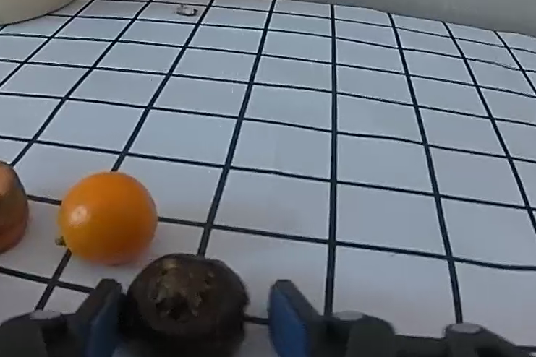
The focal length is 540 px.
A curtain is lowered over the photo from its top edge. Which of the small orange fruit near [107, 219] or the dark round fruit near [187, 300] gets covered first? The small orange fruit
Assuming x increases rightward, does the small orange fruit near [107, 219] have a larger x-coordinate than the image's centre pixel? No
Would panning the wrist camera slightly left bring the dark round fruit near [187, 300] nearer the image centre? Yes
